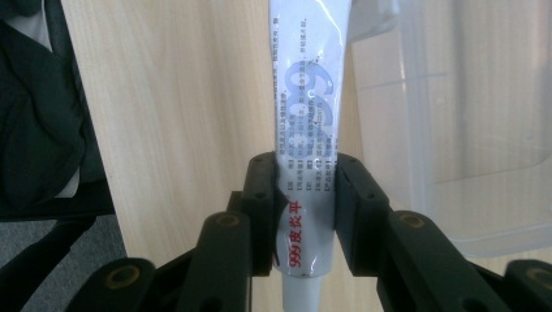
Q1. Give me the depth of the spot at x=18, y=155.
A1. It's 30.1 centimetres away.

Q2. Let me know the depth of the spot at x=439, y=102.
A2. Around 24.0 centimetres.

Q3. Is the spot at x=185, y=232 out past 10 centimetres from the camera? Write 1 for yes and 0 for no.
A3. 1

Q4. Measure the spot at x=185, y=232 to the spot at x=115, y=17, straight line.
A4. I get 18.0 centimetres.

Q5. The spot at x=495, y=135 and the spot at x=115, y=17: which is further from the camera?
A5. Looks like the spot at x=495, y=135.

Q6. How far would I have to move to get from the spot at x=439, y=102 to the spot at x=495, y=135 in a straight line?
A6. About 6.3 centimetres.

